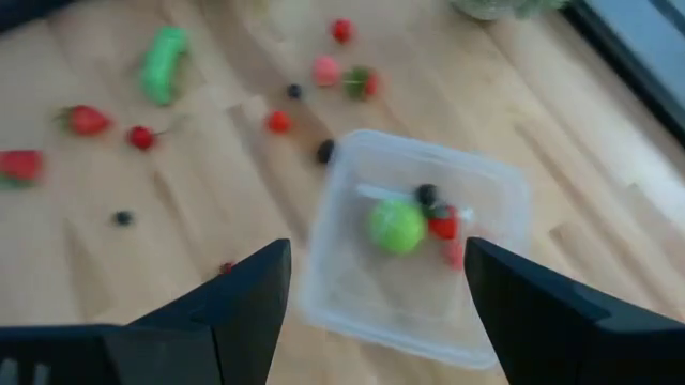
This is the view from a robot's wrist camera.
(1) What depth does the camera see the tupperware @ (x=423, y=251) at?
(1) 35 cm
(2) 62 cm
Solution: 1
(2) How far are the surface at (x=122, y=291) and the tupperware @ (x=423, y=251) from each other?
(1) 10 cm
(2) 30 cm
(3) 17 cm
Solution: 2
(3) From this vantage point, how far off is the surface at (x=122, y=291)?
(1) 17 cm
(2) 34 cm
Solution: 2
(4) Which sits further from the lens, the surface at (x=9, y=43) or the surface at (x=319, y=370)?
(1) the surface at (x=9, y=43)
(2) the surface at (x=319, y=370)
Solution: 1
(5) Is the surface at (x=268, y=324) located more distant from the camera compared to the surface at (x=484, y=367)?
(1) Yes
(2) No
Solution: 2
